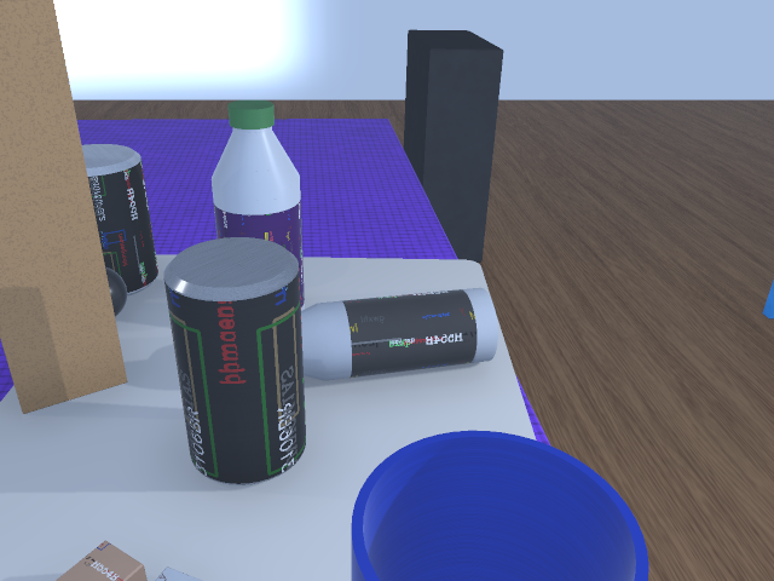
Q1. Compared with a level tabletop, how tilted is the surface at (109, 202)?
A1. 90°

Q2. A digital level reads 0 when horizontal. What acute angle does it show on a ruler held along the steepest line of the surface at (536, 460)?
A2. 90°

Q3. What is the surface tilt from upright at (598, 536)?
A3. 0°

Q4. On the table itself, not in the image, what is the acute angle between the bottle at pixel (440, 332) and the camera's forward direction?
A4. 75°

